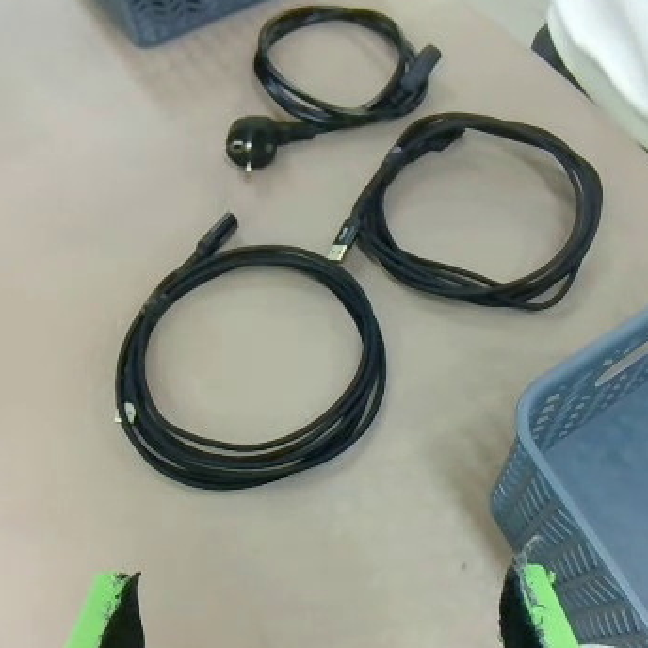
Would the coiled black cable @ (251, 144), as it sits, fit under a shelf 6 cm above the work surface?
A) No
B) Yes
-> B)
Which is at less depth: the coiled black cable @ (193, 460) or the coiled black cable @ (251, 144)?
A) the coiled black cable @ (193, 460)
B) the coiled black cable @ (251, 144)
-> A)
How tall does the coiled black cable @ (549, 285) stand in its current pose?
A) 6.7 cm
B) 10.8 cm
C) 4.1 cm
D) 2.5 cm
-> D)
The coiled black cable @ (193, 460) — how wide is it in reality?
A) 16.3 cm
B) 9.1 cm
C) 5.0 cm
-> A)
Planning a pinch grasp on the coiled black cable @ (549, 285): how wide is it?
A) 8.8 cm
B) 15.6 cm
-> B)
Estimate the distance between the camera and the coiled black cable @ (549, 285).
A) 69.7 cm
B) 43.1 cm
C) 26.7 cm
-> B)
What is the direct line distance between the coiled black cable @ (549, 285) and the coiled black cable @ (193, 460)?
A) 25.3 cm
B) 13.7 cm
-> A)
